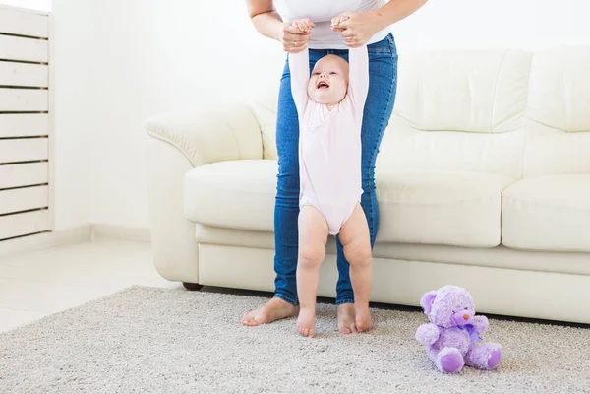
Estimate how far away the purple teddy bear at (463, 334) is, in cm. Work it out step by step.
Opposite edges: (456, 285), (456, 373)
Physical size: about 19.0 cm
Size in pixels = 373 - 285 = 88 px
Focal length: about 760 px
Distance = focal length * physical size / size in pixels = 760 * 19.0 / 88 = 164.1 cm
